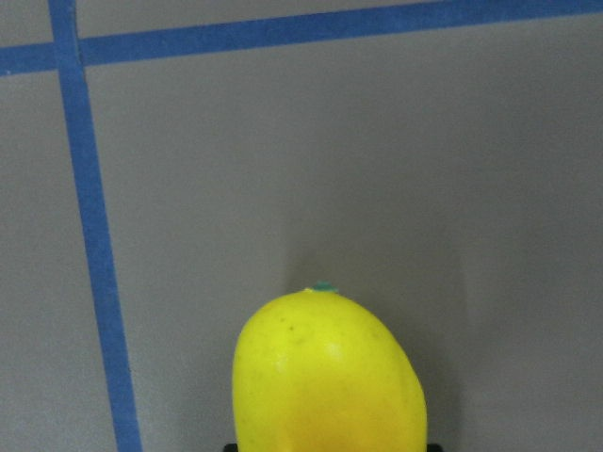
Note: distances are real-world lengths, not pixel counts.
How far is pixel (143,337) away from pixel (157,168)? 7 centimeters
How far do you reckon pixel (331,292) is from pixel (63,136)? 12 centimeters
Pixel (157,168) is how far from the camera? 17 centimeters
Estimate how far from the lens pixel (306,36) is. 16 centimeters
